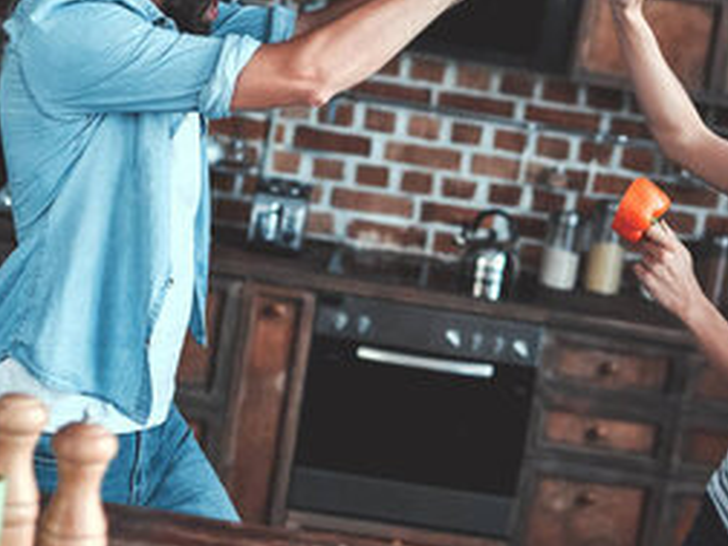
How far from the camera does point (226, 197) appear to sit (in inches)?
175

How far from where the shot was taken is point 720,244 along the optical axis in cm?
419

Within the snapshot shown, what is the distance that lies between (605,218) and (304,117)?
1.01 metres

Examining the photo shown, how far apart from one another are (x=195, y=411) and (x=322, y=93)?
208 centimetres

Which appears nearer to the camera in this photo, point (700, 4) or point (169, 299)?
point (169, 299)

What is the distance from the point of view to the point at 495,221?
14.1ft

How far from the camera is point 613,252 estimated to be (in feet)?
13.7

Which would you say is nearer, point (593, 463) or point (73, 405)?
point (73, 405)

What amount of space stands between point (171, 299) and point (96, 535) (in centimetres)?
68

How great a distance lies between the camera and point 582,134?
436cm

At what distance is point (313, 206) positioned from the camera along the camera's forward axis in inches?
175

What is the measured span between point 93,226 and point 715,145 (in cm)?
117

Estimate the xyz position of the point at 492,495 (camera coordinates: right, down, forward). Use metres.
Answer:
(0.36, 0.62, 3.85)

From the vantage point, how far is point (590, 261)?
166 inches

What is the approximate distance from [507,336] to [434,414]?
29 centimetres

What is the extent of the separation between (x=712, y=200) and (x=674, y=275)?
2461mm

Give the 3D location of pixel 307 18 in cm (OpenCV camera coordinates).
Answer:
(-11, -52, 278)

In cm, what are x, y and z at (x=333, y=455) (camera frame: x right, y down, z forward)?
(-8, 50, 388)

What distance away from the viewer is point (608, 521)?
3.86m

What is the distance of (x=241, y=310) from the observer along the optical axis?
387 cm

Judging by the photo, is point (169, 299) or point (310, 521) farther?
point (310, 521)
